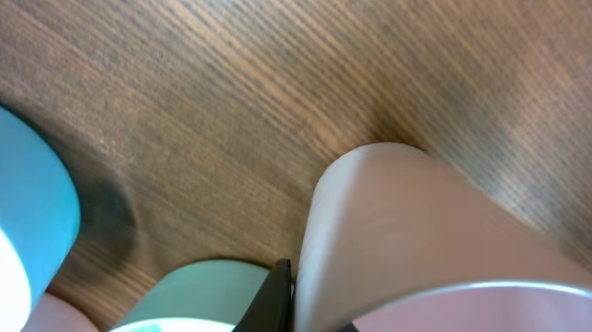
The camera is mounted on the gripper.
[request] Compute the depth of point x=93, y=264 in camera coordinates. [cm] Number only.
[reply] 17.5
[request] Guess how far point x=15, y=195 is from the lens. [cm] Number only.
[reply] 11.3
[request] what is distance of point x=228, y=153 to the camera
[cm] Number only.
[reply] 13.6
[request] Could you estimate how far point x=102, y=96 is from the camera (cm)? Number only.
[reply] 13.0
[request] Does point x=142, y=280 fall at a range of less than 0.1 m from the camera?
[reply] no
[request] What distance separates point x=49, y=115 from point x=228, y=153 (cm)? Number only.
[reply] 8.0
